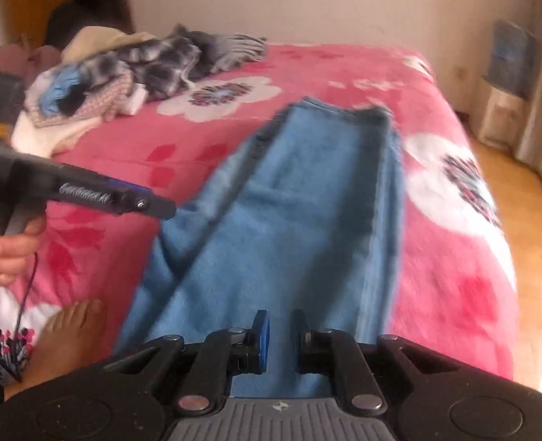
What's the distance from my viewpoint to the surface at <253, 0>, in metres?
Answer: roughly 1.413 metres
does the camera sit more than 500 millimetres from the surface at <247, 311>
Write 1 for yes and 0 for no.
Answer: 0
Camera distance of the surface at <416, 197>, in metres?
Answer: roughly 0.294 metres
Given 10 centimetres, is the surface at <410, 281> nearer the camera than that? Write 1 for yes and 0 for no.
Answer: 0
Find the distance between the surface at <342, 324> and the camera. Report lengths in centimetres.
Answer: roughly 19.8 centimetres
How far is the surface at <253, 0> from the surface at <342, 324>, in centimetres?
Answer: roughly 186.2 centimetres
